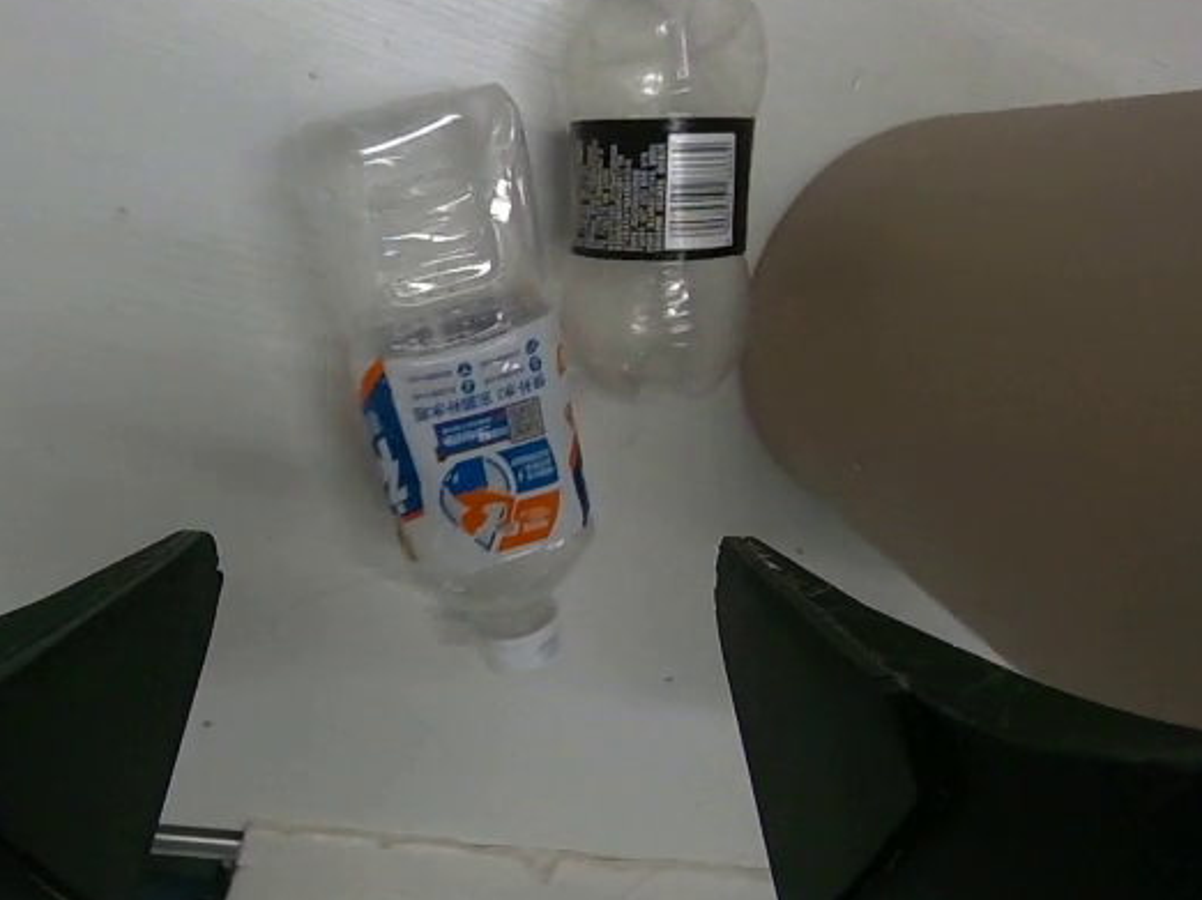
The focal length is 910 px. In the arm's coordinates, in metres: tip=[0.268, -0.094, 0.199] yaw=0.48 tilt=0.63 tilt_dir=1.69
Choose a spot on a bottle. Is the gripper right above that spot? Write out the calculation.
Bottle: at (666, 54)
Going straight down, the gripper lands at: (375, 389)
Offset right in the picture: about 0.086 m
Offset up in the picture: about 0.093 m
Picture right, in the arm's axes = (cos(yaw), sin(yaw)) = (cos(0.48), sin(0.48)) = (0.887, 0.462)
Picture up, in the arm's axes = (-sin(yaw), cos(yaw)) = (-0.462, 0.887)
Move = offset right * picture right + offset up * picture up = 0.086 * (0.887, 0.462) + 0.093 * (-0.462, 0.887) = (0.033, 0.122) m
Target = tip + move = (0.268, -0.094) + (0.033, 0.122) = (0.301, 0.028) m
Distance to move = sqrt(0.033^2 + 0.122^2) = 0.126 m
Lined up (within 0.02 m)? 0.126 >= 0.02, so no
